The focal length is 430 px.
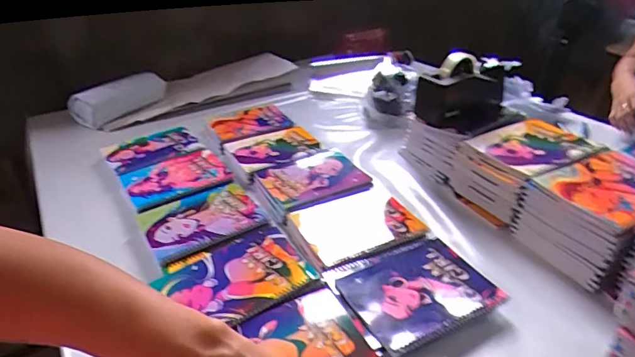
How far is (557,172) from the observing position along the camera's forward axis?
0.69 meters

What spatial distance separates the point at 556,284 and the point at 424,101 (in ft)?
1.33

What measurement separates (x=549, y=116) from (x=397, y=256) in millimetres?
659

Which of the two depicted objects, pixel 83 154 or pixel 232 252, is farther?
pixel 83 154

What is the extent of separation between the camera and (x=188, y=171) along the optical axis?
86.8 cm

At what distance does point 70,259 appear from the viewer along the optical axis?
295 millimetres

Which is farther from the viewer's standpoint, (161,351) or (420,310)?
(420,310)

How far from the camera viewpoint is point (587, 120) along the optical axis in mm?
1024

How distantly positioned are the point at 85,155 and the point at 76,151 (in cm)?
4.8

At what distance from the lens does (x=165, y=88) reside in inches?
51.98

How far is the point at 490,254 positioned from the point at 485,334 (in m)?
0.23

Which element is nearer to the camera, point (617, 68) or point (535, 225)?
point (535, 225)

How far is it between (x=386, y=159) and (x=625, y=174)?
436 millimetres

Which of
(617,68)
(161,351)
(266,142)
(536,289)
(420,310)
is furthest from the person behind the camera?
(617,68)

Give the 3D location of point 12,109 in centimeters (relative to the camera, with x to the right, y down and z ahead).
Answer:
(-81.3, -18.5, 114.9)

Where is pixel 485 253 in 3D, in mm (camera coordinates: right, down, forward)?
(302, 135, 776)

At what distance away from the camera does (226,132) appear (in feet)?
3.33

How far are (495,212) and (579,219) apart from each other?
0.509 feet

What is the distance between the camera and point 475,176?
78.0cm

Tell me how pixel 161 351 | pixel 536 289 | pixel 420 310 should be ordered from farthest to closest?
pixel 536 289, pixel 420 310, pixel 161 351

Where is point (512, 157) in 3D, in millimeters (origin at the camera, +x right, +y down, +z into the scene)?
(336, -36, 742)

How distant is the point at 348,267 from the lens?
0.65 metres

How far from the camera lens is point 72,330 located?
11.03 inches
